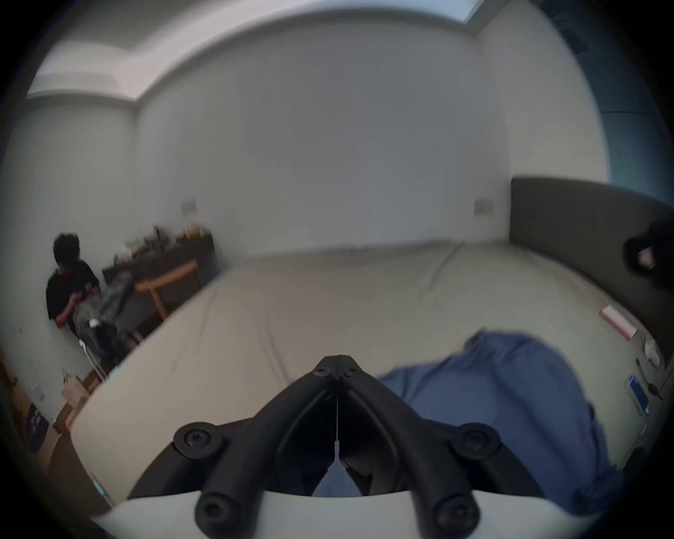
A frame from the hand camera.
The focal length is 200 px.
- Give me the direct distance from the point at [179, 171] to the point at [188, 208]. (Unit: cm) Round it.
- 33 cm
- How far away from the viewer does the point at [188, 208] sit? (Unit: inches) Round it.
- 49 in
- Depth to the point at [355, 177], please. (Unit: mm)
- 1125 mm
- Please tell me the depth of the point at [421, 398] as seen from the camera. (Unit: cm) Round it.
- 30 cm
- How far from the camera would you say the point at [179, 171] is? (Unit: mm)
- 1133 mm
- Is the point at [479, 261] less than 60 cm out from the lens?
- No
